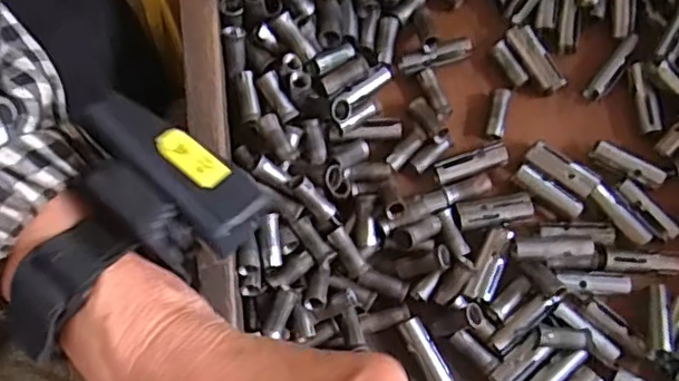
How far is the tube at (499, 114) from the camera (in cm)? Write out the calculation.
Edges: (502, 88), (493, 140)
Real size ≈ 2.7 cm
Size in pixels = √((502 − 493)² + (140 − 88)²) = 53 px
Focal length ≈ 680 px
Distance from the camera = focal length × real size / size in pixels = 680 × 2.7 / 53 = 34.6 cm
